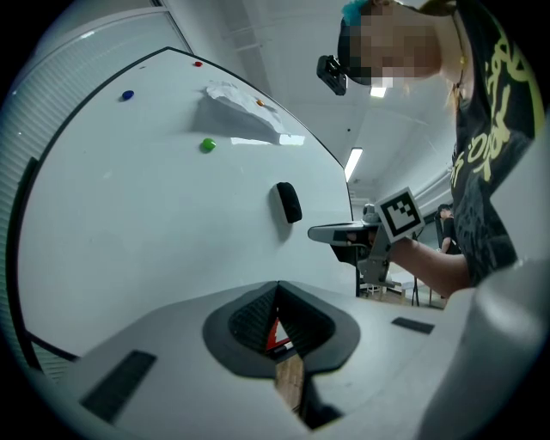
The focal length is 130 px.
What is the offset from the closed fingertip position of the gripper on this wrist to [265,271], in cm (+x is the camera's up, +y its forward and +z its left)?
(-5.4, 14.1, 2.5)

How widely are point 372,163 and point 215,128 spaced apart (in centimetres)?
336.5

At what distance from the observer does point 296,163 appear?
0.40 metres

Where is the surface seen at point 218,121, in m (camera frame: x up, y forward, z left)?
(0.226, 0.245, 0.129)

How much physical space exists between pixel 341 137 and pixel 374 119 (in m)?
0.67

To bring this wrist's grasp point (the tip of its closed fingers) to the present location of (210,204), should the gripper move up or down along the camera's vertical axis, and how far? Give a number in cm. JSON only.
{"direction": "up", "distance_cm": 7.9}

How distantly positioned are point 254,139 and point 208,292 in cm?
35.3

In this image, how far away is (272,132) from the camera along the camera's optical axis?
1.186 feet

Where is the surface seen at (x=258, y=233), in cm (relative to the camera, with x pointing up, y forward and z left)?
(-2.9, 25.9, 3.3)

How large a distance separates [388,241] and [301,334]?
0.523 ft

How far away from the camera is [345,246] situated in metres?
0.20

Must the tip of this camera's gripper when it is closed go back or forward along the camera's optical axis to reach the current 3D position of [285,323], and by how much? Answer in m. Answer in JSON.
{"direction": "back", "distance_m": 0.022}

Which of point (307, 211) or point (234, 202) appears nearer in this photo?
point (234, 202)

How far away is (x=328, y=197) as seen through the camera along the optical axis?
0.50 metres

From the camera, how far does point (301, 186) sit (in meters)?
0.39

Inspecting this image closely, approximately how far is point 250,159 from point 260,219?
5.65 inches

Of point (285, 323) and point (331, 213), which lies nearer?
point (285, 323)

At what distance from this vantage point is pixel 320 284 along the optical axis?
36.0 centimetres

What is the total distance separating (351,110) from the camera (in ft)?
4.94

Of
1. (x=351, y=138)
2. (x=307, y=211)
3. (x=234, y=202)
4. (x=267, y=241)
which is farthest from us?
(x=351, y=138)

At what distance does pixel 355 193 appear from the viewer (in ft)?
10.57

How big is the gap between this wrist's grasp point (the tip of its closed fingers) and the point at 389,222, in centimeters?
15.1

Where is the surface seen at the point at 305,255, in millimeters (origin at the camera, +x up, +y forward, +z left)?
(-99, 339, -84)

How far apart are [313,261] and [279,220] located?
6.46 inches

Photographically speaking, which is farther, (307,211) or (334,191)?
(334,191)

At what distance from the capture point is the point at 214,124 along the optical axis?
0.776 ft

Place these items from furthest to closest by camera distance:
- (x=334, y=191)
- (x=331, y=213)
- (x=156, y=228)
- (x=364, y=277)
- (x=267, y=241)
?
(x=334, y=191)
(x=331, y=213)
(x=267, y=241)
(x=364, y=277)
(x=156, y=228)
